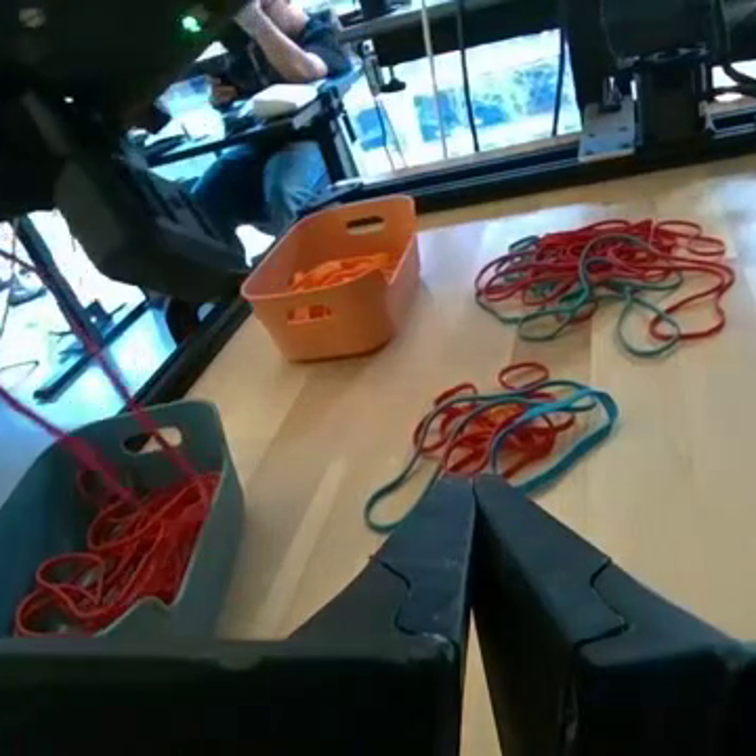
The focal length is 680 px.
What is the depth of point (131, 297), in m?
3.035
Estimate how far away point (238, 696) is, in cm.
3.3
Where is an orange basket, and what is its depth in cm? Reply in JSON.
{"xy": [328, 322], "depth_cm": 45.4}
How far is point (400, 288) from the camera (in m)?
0.479
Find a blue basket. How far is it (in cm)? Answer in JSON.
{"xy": [38, 526], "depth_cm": 33.4}
